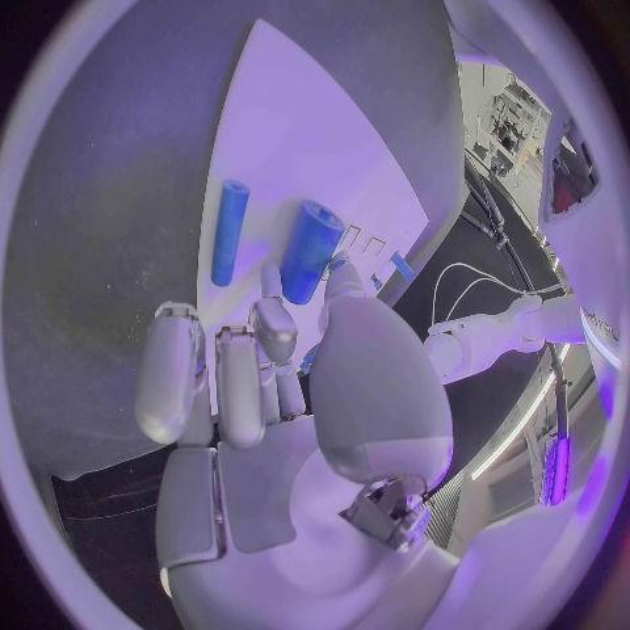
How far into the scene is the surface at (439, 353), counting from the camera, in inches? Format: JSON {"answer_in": 12.0}
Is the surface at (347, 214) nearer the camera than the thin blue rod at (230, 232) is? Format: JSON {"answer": false}
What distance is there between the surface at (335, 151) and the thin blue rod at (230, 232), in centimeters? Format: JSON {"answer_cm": 8.2}
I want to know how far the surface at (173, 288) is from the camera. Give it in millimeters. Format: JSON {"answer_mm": 97}
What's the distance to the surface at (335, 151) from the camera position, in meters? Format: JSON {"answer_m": 0.100}
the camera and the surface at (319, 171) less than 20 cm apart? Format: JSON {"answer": true}
